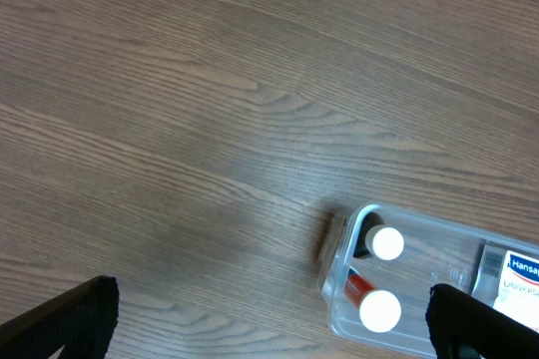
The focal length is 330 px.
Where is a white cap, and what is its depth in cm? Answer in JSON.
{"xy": [380, 307], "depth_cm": 26.4}
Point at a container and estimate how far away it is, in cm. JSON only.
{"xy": [446, 245], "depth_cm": 41.9}
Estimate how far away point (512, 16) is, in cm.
43.8
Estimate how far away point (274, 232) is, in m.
0.40
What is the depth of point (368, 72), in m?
0.41
